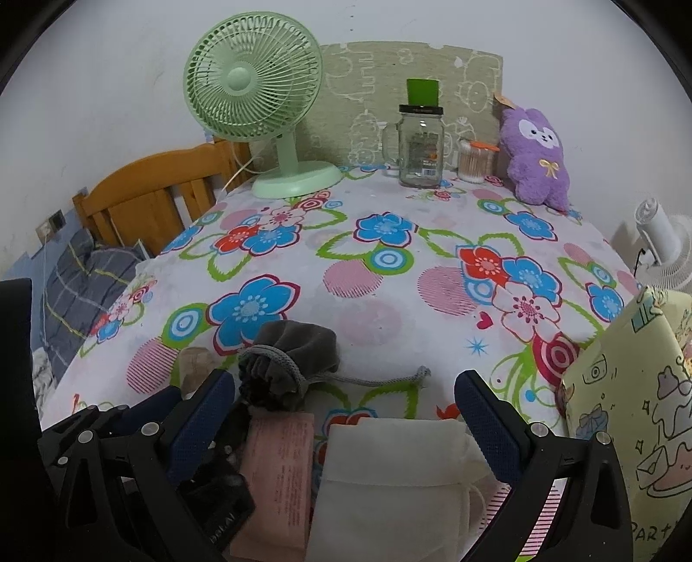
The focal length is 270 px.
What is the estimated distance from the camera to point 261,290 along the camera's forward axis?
0.786 feet

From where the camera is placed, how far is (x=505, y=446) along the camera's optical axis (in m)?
0.063

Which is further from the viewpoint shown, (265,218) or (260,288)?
(265,218)

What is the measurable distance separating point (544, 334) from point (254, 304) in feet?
0.819

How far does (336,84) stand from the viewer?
0.412 meters

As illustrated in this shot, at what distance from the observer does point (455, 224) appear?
30.5 cm

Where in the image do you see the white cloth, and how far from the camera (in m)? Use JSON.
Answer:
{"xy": [389, 492], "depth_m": 0.093}

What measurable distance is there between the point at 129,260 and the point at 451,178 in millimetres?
936

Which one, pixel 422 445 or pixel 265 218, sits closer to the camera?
pixel 422 445

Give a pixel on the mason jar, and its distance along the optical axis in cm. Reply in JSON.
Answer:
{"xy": [420, 148], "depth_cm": 35.6}

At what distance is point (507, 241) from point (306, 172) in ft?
1.156

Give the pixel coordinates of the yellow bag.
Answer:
(639,415)

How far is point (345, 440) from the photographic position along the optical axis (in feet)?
0.391

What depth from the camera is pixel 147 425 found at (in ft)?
0.205

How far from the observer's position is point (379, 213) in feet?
1.098

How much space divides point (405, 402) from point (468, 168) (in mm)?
450

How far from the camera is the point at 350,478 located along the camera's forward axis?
4.07 inches

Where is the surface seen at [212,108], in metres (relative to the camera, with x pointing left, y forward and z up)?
(0.190, 0.278, 0.271)

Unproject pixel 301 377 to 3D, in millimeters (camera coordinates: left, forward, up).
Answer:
(22, 134, -42)

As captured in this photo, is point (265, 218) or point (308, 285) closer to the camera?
point (308, 285)
